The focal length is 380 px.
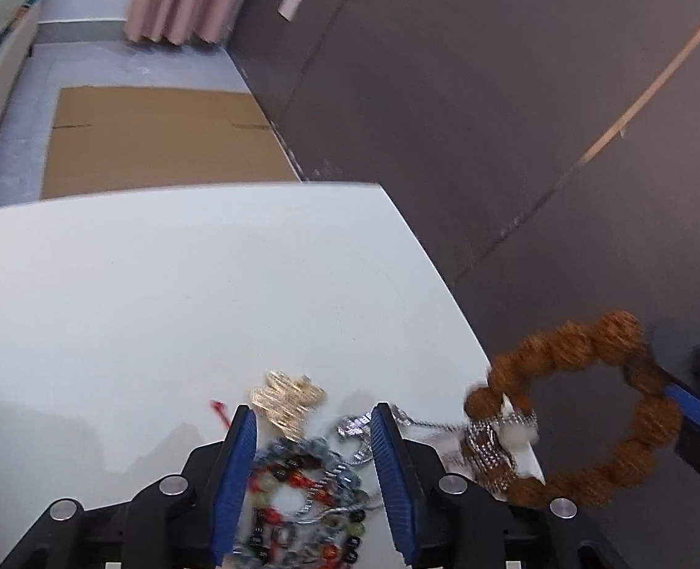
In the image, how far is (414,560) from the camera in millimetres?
63

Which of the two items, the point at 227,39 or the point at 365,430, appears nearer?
the point at 365,430

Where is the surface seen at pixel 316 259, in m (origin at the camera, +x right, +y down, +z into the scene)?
(-0.022, -0.016, 0.246)

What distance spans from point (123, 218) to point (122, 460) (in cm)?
13.7

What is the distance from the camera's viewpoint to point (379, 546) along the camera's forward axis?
15.7 centimetres

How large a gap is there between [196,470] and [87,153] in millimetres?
978

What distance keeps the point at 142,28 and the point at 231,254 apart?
56.75 inches

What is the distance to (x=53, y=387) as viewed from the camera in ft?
0.41

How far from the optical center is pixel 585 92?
1.512ft

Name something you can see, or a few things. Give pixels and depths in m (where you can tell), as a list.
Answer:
- white counter (125, 307): 0.164 m
- silver chain (424, 427)
- gold charm (286, 403): 0.179 m

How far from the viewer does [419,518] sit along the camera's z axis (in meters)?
0.07

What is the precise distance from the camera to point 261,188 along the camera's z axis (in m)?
0.26

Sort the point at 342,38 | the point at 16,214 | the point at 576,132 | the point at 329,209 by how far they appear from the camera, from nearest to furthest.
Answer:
the point at 16,214 → the point at 329,209 → the point at 576,132 → the point at 342,38

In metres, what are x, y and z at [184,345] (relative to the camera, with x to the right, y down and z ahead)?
(-0.080, 0.029, 0.170)

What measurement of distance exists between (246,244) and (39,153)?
880mm

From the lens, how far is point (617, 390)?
46.5 centimetres

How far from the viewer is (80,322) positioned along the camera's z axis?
0.15m

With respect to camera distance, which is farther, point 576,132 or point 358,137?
point 358,137
